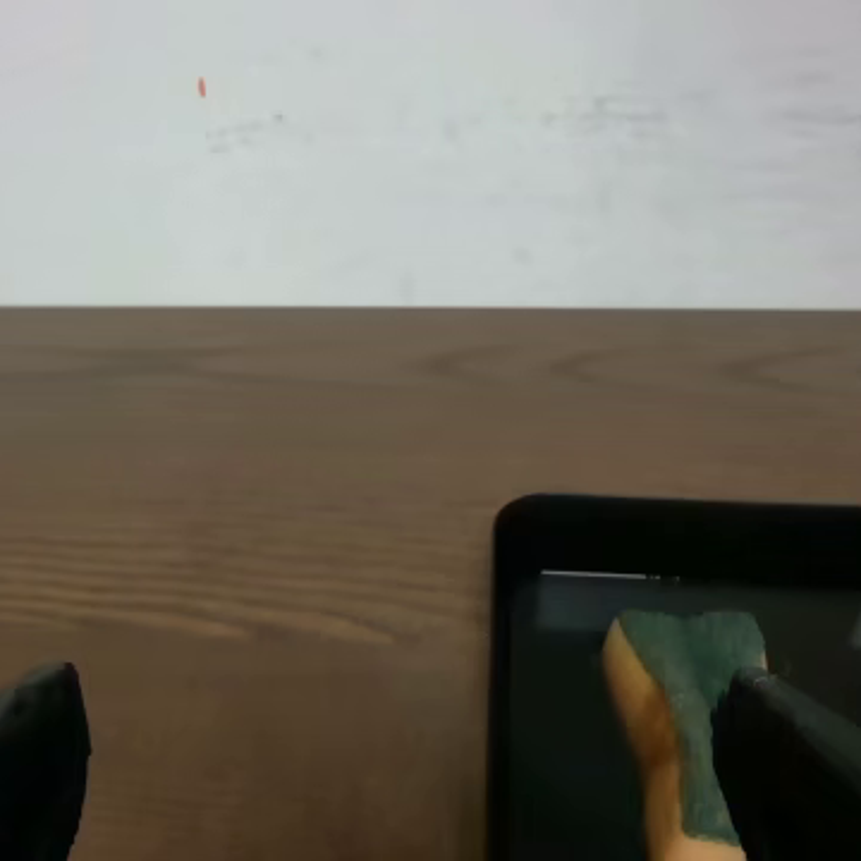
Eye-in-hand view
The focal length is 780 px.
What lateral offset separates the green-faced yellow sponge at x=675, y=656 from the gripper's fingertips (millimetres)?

I'd say 95 millimetres right.

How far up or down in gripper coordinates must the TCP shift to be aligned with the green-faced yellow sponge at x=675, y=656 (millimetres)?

The gripper should go 116 millimetres down.

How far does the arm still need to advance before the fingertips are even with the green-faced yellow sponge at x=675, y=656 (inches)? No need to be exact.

Around 5 inches to go.

